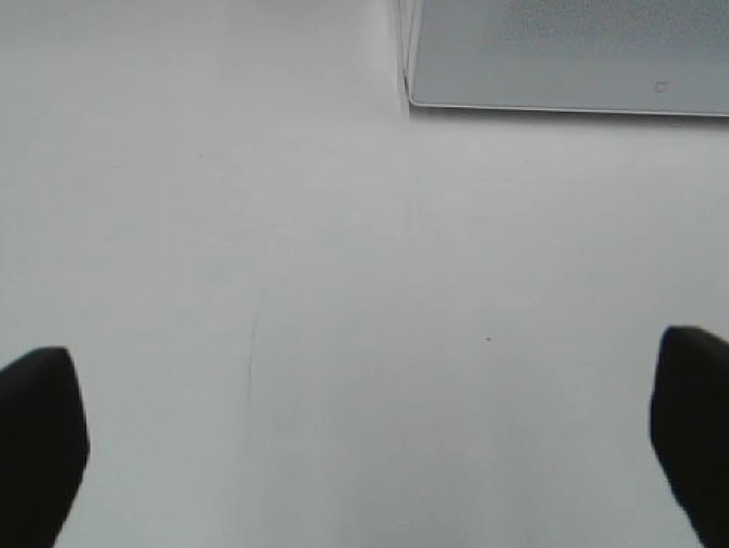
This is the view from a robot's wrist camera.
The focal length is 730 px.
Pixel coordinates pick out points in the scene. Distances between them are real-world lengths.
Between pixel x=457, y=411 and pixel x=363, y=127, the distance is 9.0 in.
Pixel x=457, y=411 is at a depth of 15.4 in.
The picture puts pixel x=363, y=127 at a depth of 20.7 in.
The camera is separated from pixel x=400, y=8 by 23.6 in.
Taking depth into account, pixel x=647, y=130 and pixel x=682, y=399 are 18.3 in apart.
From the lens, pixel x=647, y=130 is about 21.0 in away.
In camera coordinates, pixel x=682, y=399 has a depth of 4.5 in.
